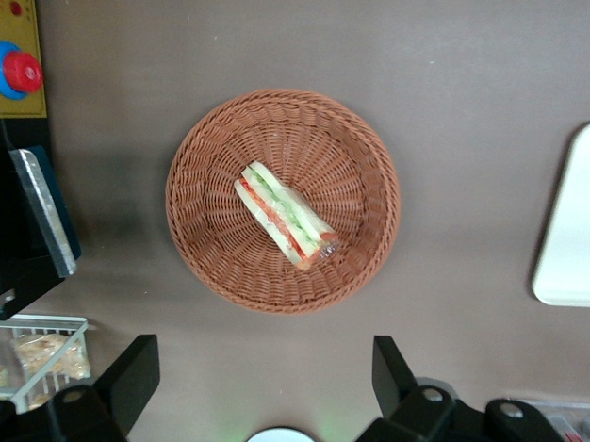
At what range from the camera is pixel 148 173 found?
50.5cm

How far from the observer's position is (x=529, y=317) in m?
0.56

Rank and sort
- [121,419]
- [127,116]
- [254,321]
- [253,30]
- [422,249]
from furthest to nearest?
1. [254,321]
2. [422,249]
3. [127,116]
4. [253,30]
5. [121,419]

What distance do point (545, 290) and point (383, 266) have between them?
244mm

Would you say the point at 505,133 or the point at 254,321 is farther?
the point at 254,321

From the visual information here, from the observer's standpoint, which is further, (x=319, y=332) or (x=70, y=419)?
(x=319, y=332)

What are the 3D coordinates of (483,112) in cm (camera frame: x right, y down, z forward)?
(24.1, -13.8, 46.4)

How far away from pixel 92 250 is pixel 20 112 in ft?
0.69

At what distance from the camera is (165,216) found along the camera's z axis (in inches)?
20.62

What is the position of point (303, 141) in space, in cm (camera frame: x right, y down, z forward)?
(1.0, -10.2, 47.0)

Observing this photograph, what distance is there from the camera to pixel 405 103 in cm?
46.4

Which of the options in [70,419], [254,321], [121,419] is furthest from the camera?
[254,321]

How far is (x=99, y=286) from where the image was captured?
564mm

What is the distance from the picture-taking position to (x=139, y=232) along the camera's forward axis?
1.749 ft

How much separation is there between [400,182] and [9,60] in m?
0.47

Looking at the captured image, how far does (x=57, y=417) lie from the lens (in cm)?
9.5

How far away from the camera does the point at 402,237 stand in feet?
1.72

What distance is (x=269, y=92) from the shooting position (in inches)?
16.34

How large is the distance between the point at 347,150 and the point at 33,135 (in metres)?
0.39

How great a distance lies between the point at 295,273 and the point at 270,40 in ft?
1.02

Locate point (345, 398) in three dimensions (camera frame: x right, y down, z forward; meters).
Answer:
(0.086, 0.301, 0.617)

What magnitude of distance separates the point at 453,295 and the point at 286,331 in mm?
264

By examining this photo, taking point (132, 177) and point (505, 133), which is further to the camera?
point (132, 177)
